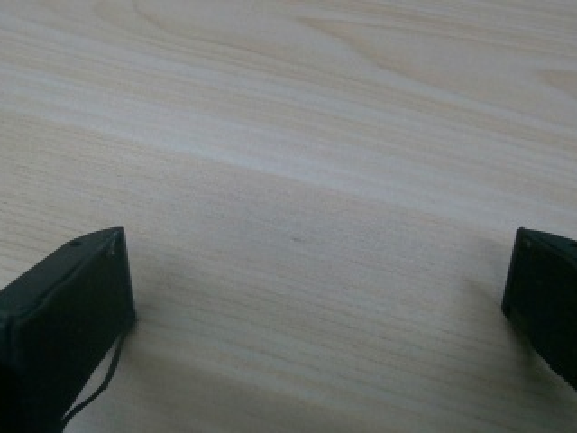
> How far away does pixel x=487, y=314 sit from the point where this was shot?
0.099 metres.
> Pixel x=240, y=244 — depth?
0.106 metres.
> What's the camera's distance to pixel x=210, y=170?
0.117 metres.
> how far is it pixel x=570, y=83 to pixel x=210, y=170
0.125 metres.
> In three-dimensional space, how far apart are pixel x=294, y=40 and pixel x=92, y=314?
0.116 metres.
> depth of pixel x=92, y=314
0.069 metres.
